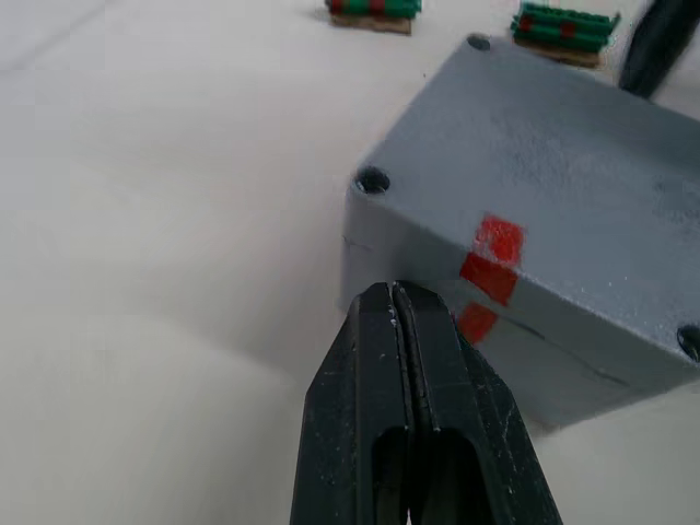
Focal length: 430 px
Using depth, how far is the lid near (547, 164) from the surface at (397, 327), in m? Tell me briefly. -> distance from the lid near (547, 164) to the surface at (397, 327) is roughly 0.048 meters
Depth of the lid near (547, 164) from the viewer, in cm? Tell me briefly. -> The depth of the lid near (547, 164) is 9.0 centimeters.
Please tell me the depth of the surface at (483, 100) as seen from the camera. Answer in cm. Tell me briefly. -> From the lens, the surface at (483, 100) is about 10.1 centimeters away.
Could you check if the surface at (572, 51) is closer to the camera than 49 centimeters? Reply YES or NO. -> YES
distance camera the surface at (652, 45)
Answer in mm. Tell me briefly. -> From the lens, the surface at (652, 45) is about 134 millimeters away.
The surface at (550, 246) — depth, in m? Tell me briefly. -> The surface at (550, 246) sits 0.080 meters from the camera.
